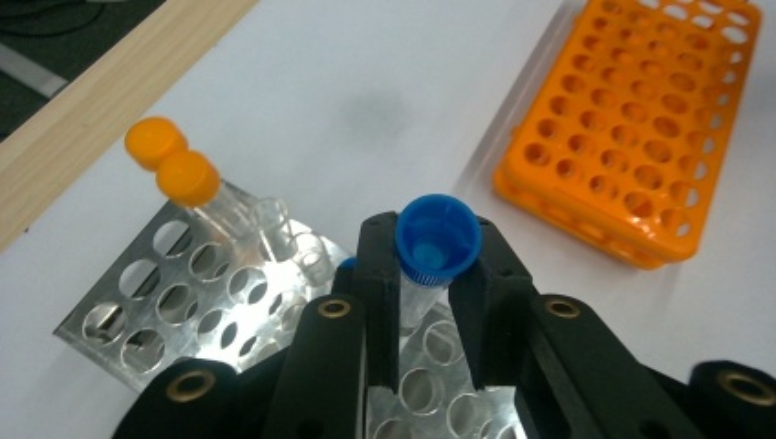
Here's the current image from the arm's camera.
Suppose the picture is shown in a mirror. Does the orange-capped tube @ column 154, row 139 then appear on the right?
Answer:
yes
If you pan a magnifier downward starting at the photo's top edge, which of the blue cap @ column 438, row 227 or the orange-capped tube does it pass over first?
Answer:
the orange-capped tube
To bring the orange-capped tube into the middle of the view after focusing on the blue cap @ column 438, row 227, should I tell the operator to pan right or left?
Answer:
left
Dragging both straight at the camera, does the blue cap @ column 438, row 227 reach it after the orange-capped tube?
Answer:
no
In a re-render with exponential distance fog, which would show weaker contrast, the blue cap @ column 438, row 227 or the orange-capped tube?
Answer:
the orange-capped tube
